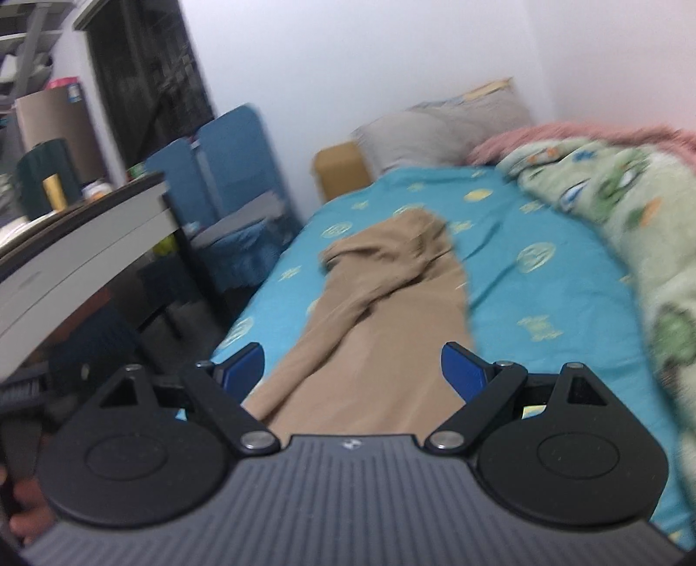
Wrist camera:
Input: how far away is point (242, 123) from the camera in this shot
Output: approximately 1358 millimeters
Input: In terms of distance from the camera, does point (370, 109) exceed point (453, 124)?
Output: yes
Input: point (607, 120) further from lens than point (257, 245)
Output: no
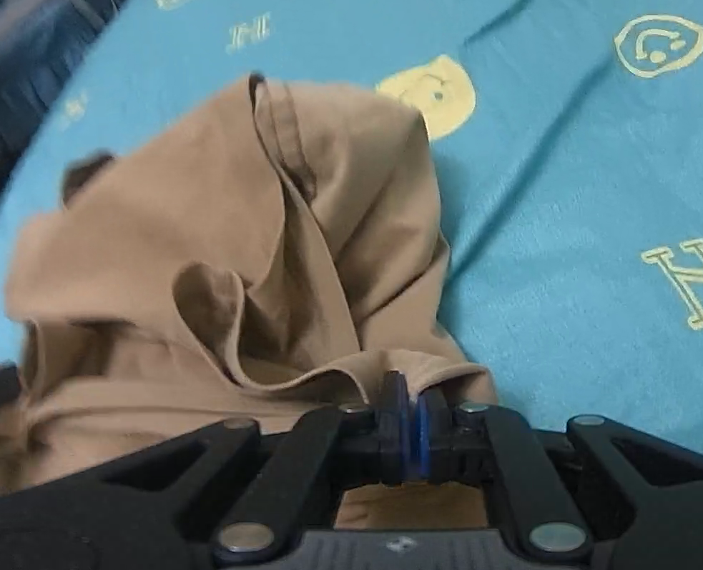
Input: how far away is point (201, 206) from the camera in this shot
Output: approximately 194 millimeters
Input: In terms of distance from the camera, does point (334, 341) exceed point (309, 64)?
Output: no
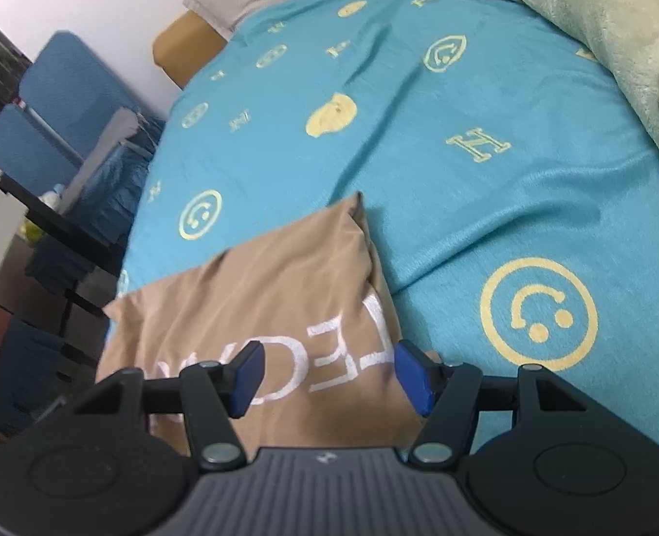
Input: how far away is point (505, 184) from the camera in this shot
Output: approximately 243 millimeters
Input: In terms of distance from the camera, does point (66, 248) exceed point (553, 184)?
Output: yes
